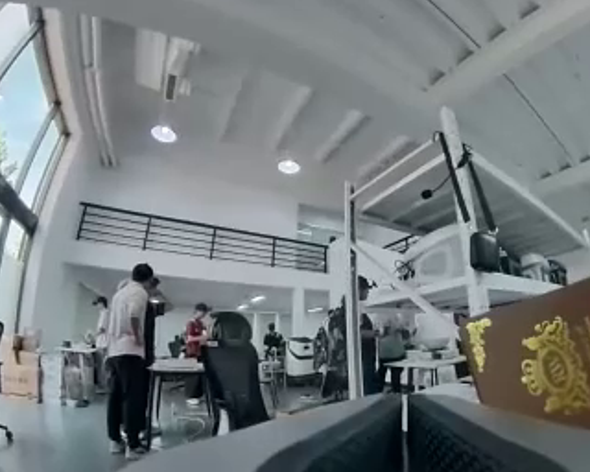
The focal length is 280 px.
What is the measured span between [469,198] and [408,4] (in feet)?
4.133

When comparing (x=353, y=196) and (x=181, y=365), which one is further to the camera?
(x=181, y=365)

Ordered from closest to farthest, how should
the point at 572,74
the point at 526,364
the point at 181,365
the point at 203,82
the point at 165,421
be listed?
the point at 526,364 → the point at 572,74 → the point at 181,365 → the point at 165,421 → the point at 203,82

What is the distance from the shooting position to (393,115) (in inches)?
63.97

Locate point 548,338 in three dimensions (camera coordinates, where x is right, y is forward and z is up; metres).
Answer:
(0.249, 0.191, -0.107)

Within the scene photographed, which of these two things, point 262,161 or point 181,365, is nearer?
point 181,365

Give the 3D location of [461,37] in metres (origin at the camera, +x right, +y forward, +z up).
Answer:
(0.861, 1.236, 1.199)

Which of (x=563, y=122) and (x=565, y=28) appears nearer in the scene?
(x=565, y=28)

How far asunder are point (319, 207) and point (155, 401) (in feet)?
19.075

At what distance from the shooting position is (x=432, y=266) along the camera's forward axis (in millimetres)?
909

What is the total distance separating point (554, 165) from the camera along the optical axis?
6.588 feet

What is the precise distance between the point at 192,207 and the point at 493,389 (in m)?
7.007

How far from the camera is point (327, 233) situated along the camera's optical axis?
25.202 ft

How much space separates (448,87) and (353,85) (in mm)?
637

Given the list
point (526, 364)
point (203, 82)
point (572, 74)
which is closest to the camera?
point (526, 364)

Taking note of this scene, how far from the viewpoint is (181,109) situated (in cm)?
577.9

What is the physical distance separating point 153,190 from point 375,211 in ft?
21.106

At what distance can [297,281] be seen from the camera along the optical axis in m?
6.817

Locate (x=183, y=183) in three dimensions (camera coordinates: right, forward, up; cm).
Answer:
(-260.6, 672.1, 120.0)

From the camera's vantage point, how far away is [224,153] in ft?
23.425

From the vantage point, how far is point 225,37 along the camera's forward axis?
4.244 feet

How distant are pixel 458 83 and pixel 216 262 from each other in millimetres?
5930

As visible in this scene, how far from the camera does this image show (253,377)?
132.4 cm
